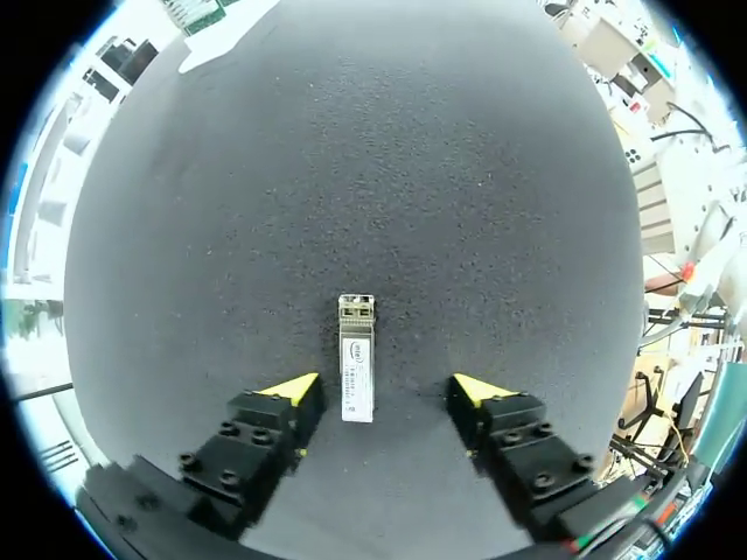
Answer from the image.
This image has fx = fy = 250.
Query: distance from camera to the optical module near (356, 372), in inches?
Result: 3.7 inches
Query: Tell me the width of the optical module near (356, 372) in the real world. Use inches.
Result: 0.6 inches
